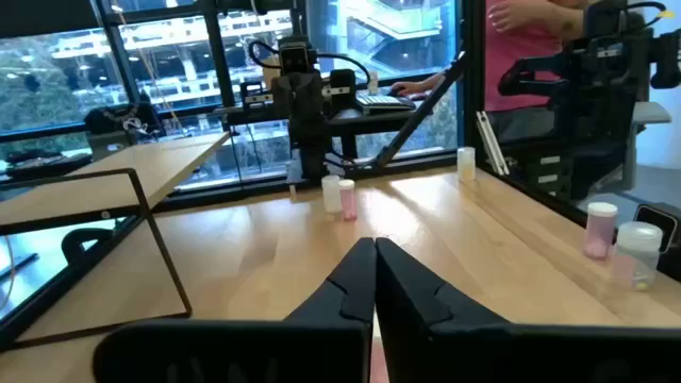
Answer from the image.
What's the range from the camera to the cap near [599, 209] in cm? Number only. 37.8
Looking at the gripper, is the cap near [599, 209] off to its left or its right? right
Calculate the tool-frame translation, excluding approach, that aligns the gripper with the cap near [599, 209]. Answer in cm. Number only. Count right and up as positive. 27.4, -8.9
